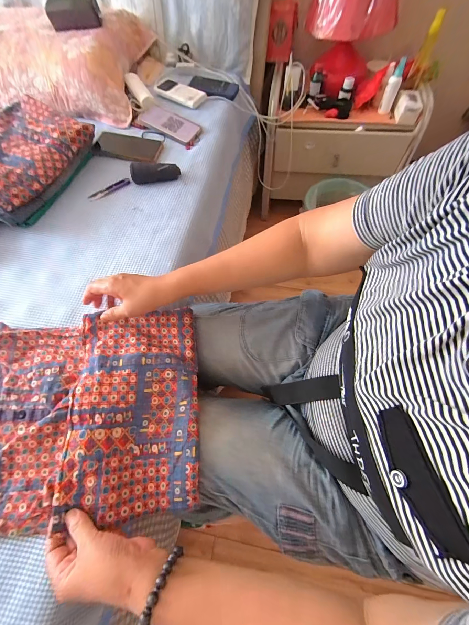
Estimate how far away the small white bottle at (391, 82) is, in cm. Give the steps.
Edges: (404, 56), (381, 114)
True size ≈ 19.6 cm
Size in pixels = √((404 − 381)² + (114 − 56)²) = 62 px
Focal length ≈ 260 px
Distance from the camera = focal length × true size / size in pixels = 260 × 19.6 / 62 = 82.2 cm
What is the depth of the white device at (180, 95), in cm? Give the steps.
Edges: (155, 84), (202, 103)
True size ≈ 14.7 cm
Size in pixels = √((202 − 155)² + (103 − 84)²) = 51 px
Distance from the camera = focal length × true size / size in pixels = 260 × 14.7 / 51 = 74.9 cm
